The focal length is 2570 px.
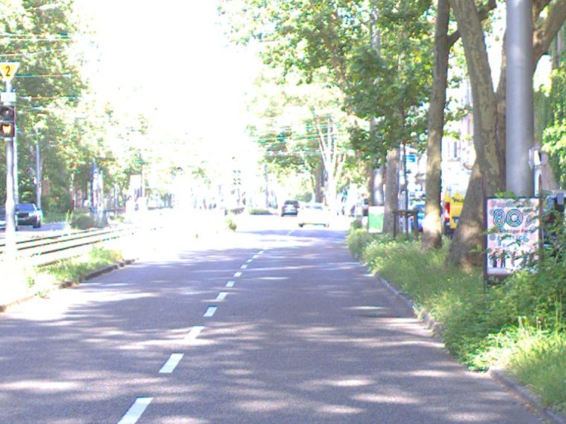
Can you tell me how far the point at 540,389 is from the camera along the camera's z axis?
64.9 ft

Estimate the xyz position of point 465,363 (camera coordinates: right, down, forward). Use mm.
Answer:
(1726, 1433, 24303)

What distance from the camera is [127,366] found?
23.8m

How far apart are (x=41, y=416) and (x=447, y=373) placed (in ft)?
19.6

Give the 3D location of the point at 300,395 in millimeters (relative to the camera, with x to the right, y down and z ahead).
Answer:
(143, 1439, 20243)

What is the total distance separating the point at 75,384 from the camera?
70.8 feet

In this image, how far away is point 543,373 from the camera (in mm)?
20224

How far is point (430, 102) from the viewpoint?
68851mm

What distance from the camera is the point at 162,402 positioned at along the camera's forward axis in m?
19.6

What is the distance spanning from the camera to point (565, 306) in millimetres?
22664

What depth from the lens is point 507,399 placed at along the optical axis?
19.7 m

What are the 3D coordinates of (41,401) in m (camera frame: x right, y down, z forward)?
(-1.84, 1.44, 19.60)

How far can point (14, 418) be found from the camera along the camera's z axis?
1824 centimetres
